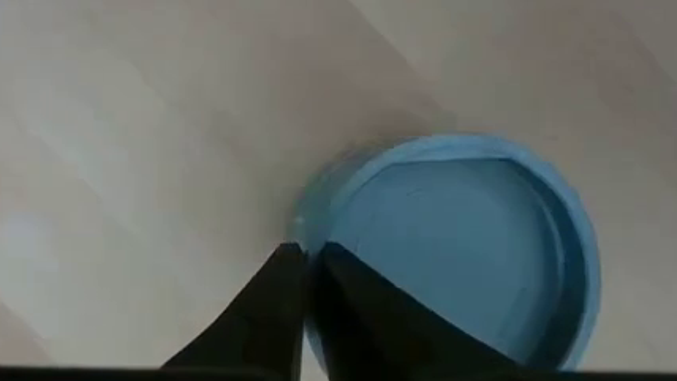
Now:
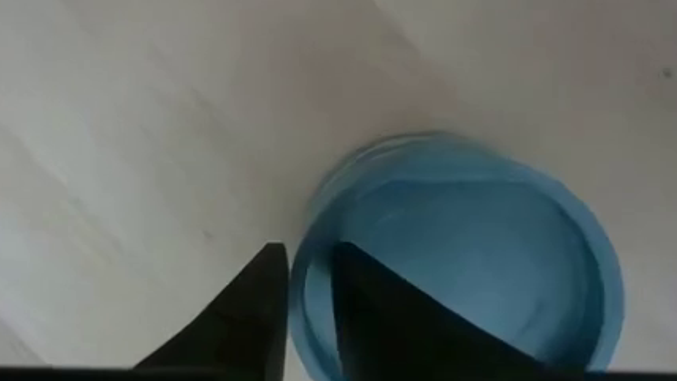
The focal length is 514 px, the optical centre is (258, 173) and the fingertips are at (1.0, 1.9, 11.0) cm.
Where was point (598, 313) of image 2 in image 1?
[580, 301]
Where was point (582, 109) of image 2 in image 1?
[550, 121]
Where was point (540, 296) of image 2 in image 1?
[522, 284]
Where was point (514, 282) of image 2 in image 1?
[497, 271]
